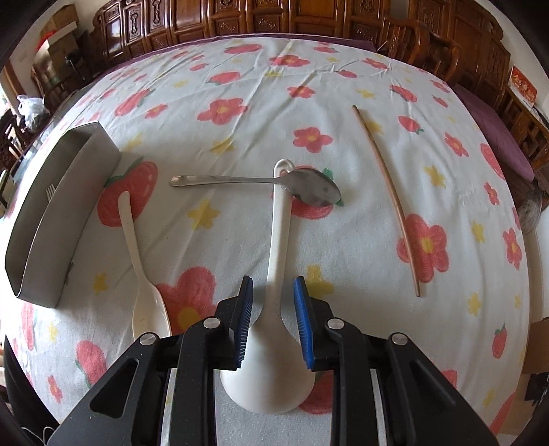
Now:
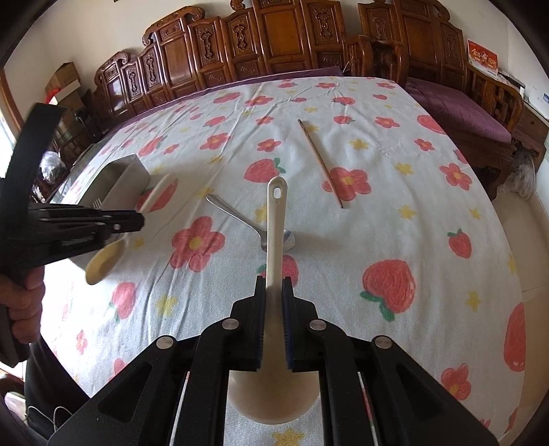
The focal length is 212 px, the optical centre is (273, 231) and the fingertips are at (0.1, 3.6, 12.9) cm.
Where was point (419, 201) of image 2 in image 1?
[485, 286]
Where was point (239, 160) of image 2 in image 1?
[263, 157]
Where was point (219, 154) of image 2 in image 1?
[228, 137]
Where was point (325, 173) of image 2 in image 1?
[401, 221]
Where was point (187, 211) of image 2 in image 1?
[173, 245]
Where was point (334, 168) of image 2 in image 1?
[411, 215]
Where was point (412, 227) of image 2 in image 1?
[474, 326]
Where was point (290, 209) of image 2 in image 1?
[351, 285]
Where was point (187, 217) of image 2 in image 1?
[171, 259]
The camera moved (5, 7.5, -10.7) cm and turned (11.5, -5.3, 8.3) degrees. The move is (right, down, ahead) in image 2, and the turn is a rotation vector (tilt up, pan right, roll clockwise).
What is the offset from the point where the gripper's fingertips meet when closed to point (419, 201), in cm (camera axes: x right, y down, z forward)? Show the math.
In image 1: (485, 286)
Lens distortion: too large to triangulate
Depth by eye ≈ 19.3 cm
Right of the camera ≈ 16.3 cm
Down from the camera ≈ -3.3 cm
From the fingertips = (right, down, depth) − fingertips = (16.3, -3.3, 19.3) − (0.1, 3.6, 12.9) = (16.2, -6.9, 6.4) cm
Between the fingers? no
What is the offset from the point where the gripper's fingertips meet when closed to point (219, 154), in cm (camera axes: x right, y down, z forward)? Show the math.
In image 1: (228, 137)
Lens distortion: small
Corrected for the turn = (228, 137) rotated by (-11.5, 5.3, -8.3) degrees = (241, 191)
Parallax in y = 191 − 154 = 37 px
Pixels from centre = 191 − 231 = -40 px
Depth = (focal length × move down − pixels from centre × move ahead) ÷ parallax = (212 × 7.5 − (-40) × (-10.7)) ÷ 37 = (1590 − 428) ÷ 37 = 1162 ÷ 37 = 31.4 cm
Right of the camera ≈ -8.6 cm
Down from the camera ≈ -12.2 cm
From the fingertips = (right, down, depth) − fingertips = (-8.6, -12.2, 31.4) − (0.1, 3.6, 12.9) = (-8.7, -15.8, 18.5) cm
Between the fingers? no
